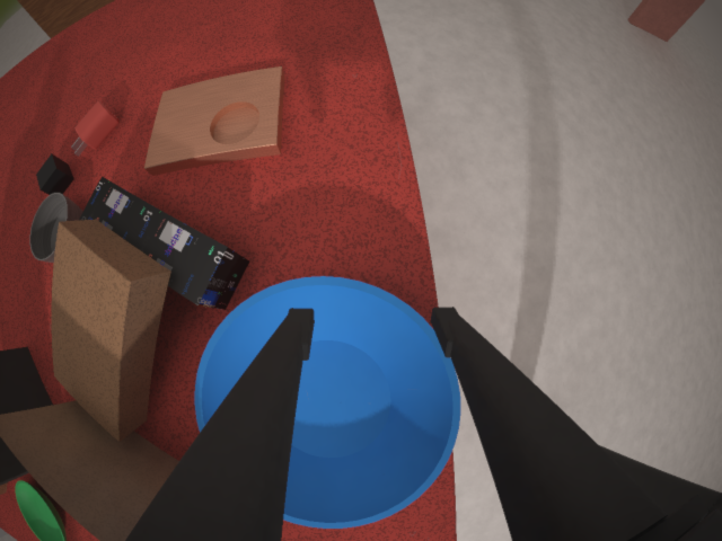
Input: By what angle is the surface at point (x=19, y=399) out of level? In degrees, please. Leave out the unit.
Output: 78
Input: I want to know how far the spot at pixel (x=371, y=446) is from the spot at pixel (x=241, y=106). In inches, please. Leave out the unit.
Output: 10.2
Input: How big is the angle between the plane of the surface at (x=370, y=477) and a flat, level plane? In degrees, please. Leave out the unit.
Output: 44
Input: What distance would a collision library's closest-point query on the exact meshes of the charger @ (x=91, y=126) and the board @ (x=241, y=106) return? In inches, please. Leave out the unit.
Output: 2.2
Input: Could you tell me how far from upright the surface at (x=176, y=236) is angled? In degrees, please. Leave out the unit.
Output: 90
